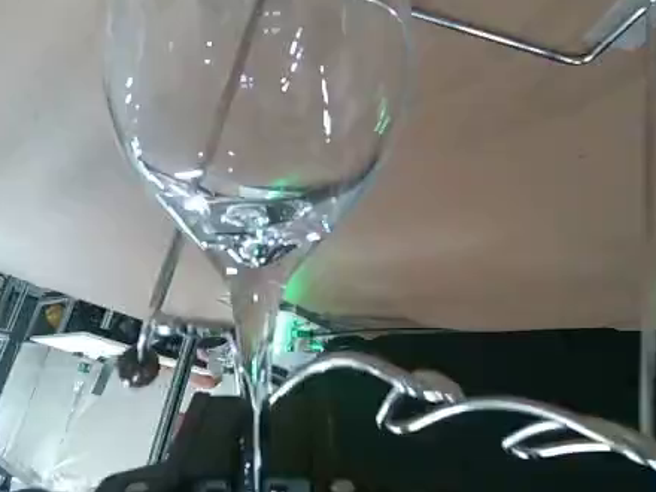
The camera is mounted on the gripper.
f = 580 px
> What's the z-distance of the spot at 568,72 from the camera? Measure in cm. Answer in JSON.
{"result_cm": 38.5}
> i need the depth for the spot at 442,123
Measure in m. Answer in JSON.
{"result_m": 0.466}
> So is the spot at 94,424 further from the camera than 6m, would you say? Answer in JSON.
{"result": false}
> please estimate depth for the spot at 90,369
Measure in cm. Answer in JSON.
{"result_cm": 368.4}
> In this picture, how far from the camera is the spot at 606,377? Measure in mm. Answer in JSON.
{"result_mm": 1088}
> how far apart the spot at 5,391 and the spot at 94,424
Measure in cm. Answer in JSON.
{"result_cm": 143.6}
